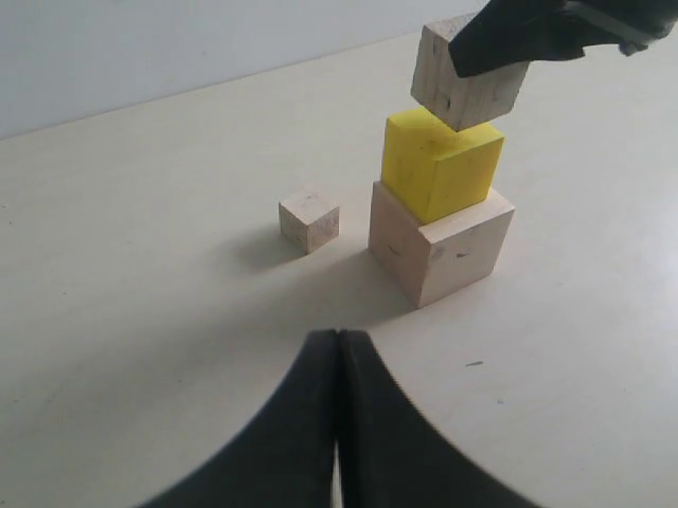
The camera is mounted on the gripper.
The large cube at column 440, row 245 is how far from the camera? approximately 0.380 m
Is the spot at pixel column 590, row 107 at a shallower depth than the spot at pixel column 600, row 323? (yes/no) no
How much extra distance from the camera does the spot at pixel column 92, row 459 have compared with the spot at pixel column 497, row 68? approximately 0.056 m
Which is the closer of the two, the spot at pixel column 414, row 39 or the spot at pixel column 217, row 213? the spot at pixel column 217, row 213
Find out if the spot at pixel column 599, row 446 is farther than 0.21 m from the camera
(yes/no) yes
